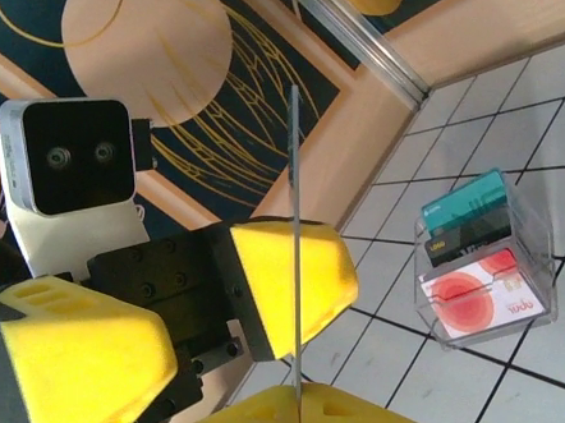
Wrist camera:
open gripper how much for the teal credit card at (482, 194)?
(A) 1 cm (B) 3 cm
(B)
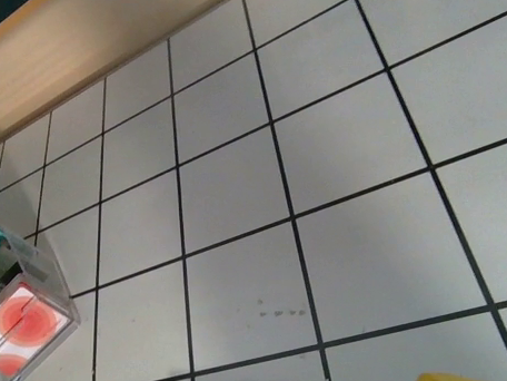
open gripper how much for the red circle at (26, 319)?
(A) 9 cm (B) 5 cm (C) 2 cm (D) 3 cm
(B)
